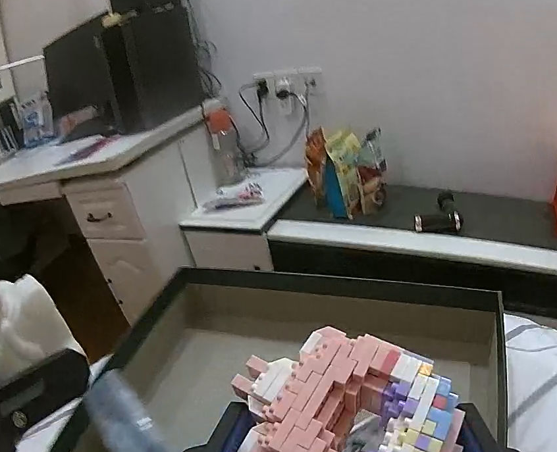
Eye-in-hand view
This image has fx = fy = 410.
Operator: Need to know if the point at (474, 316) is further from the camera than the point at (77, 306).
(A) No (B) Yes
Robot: A
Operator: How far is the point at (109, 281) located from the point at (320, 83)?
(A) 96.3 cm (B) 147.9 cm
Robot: A
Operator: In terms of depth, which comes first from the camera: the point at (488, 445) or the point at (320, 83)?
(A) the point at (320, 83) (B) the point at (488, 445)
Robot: B
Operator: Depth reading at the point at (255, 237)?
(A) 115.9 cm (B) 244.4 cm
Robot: A
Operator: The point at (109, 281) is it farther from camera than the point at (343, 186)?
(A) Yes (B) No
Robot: A
